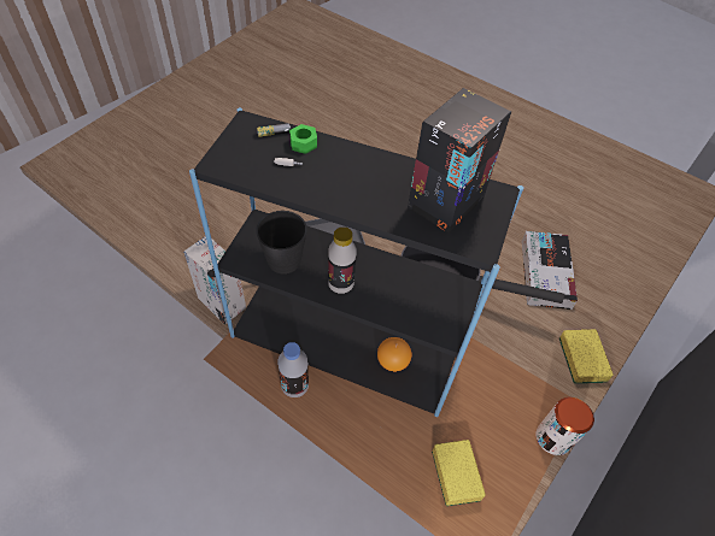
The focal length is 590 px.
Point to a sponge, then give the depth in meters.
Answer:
(457,472), 1.072 meters

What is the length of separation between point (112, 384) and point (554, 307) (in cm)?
153.6

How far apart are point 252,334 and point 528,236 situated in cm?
67.3

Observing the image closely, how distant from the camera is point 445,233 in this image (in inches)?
31.60

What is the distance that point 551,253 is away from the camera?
1375 millimetres

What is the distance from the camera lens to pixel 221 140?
2.924 feet

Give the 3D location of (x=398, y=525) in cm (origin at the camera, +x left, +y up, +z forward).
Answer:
(-12.5, -79.8, 185.1)

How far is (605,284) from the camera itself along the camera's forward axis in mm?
1379

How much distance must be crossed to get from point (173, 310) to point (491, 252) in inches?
68.20

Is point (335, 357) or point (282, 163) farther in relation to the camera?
point (335, 357)

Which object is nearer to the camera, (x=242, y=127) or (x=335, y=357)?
(x=242, y=127)

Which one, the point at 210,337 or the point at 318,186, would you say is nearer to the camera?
the point at 318,186

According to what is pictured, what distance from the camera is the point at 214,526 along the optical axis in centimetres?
181.1

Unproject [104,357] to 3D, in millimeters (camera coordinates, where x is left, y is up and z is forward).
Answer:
(940, -332, 2124)

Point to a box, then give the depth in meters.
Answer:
[549, 268], 1.351 meters

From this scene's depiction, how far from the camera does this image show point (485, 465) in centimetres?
112.1

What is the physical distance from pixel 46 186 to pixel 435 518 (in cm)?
122.9

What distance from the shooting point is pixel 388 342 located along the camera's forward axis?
1.177m

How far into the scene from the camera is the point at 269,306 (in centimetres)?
128.1
